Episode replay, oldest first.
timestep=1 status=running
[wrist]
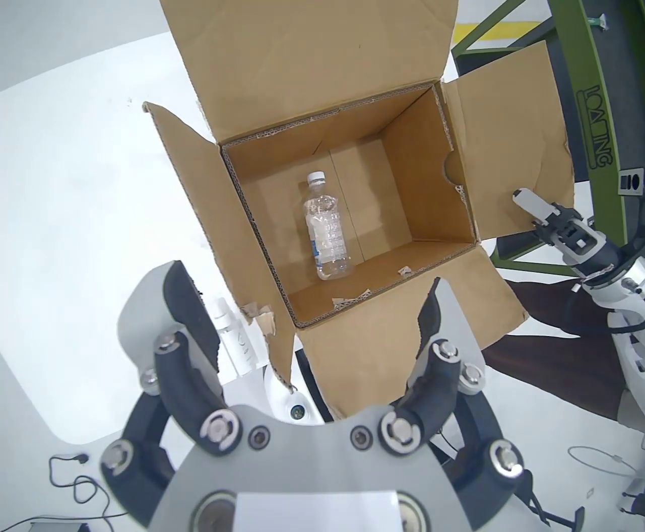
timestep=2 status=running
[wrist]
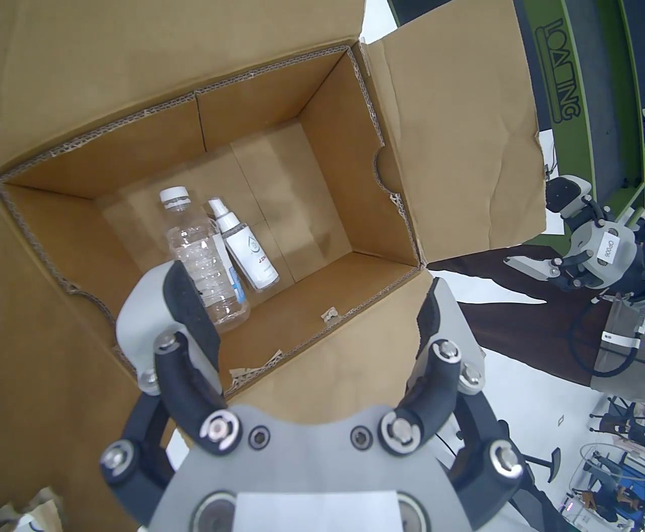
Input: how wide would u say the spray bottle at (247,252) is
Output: 1.5 inches
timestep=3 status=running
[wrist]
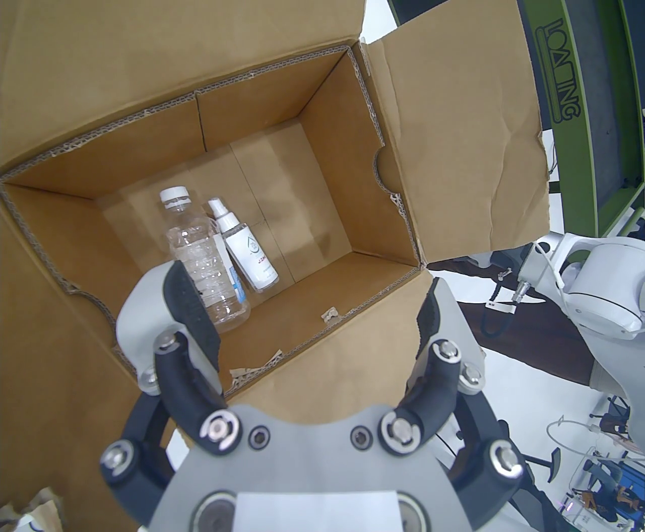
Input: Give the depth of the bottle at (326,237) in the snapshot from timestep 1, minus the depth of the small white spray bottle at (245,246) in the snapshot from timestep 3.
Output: 3.7 inches
